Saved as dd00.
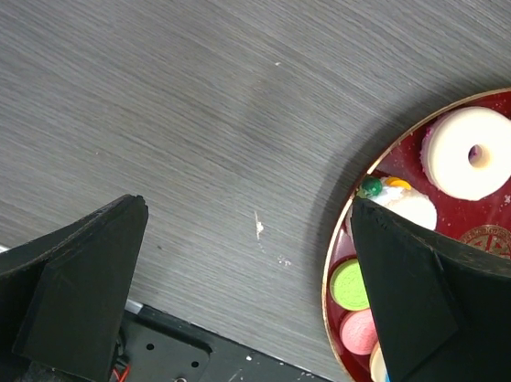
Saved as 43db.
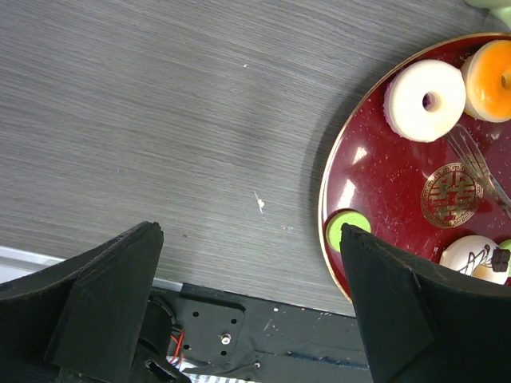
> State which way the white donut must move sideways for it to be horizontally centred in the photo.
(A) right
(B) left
B
